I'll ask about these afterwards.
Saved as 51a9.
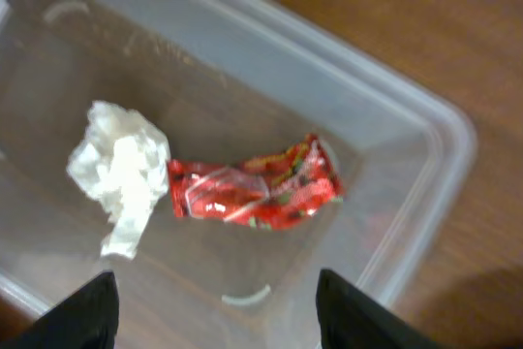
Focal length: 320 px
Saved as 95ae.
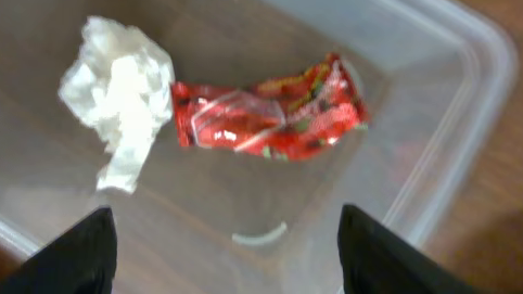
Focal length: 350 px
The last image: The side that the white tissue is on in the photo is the left.
